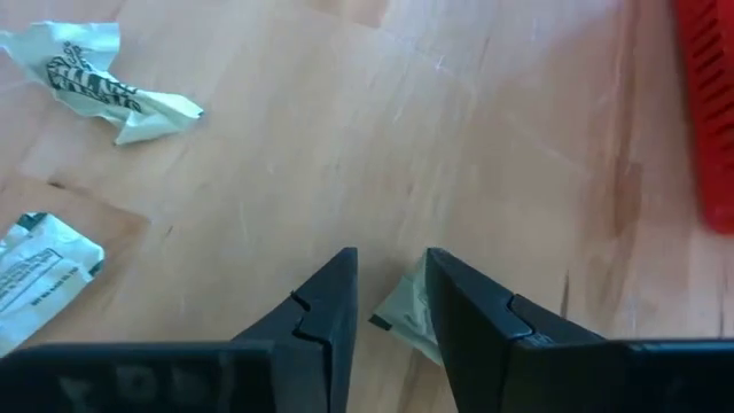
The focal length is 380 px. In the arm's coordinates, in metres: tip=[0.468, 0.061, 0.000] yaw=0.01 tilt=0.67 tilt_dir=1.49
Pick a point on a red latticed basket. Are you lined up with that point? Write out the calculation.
Red latticed basket: pixel (702, 72)
Where the gripper would land if it went straight down: (396, 272)
Gap right in the image ≈ 0.117 m
Gap up in the image ≈ 0.075 m
Image right, in the arm's axes = (cos(yaw), sin(yaw)) = (cos(0.01), sin(0.01)) = (1.000, 0.010)
Image up, in the arm's axes = (-sin(yaw), cos(yaw)) = (-0.010, 1.000)
Move = gap right × image right + gap up × image up = 0.117 × (1.000, 0.010) + 0.075 × (-0.010, 1.000) = (0.116, 0.076) m
Goal = tip + move = (0.468, 0.061) + (0.116, 0.076) = (0.584, 0.137) m
Length of the move = √(0.116² + 0.076²) = 0.139 m
Lined up (within 0.02 m)? 0.139 ≥ 0.02, so no
